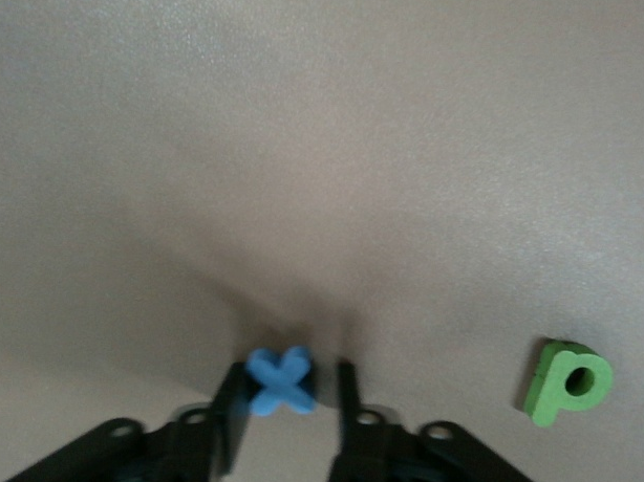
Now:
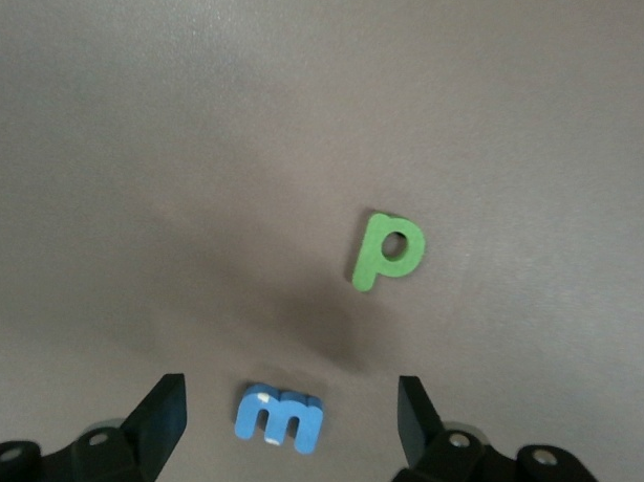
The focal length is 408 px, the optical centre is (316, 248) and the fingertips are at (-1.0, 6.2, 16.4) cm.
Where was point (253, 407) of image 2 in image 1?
out of view
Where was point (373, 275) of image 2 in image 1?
[555, 410]
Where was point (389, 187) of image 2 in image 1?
[568, 316]
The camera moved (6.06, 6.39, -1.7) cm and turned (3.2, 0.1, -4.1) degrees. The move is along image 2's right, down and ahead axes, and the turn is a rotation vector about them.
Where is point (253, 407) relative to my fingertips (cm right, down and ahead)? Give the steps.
In image 1: out of view, so can't triangulate
Depth by eye ≈ 17.5 cm
Right of the camera = (x − centre x) × depth / focal length = (253 − 316) × 17.5 / 408 = -2.7 cm
Down from the camera = (y − centre y) × depth / focal length = (407 − 248) × 17.5 / 408 = 6.8 cm
From the fingertips = (right, down, depth) − fingertips = (-2.7, 6.8, 17.5) − (-1.0, 6.2, 16.4) = (-1.7, 0.6, 1.1) cm
Between the fingers? maybe
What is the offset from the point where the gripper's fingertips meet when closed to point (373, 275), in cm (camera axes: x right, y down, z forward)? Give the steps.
In image 1: (555, 410)
Lens distortion: small
With the camera's turn undone = (555, 410) rotated by (-3.2, -0.1, 4.1) degrees = (547, 454)
Disparity in y = 454 − 275 = 179 px
Pixels from centre = 454 − 248 = 206 px
Depth = (focal length × move down − pixels from centre × move ahead) / disparity = (408 × 6.39 − 206 × (-1.7)) / 179 = (2607.12 − (-350.2)) / 179 = 2957.32 / 179 = 16.5 cm
Right of the camera = (x − centre x) × depth / focal length = (373 − 316) × 16.5 / 408 = 2.3 cm
Down from the camera = (y − centre y) × depth / focal length = (275 − 248) × 16.5 / 408 = 1.1 cm
From the fingertips = (right, down, depth) − fingertips = (2.3, 1.1, 16.5) − (-1.0, 6.2, 16.4) = (3.3, -5.1, 0.1) cm
Between the fingers? no
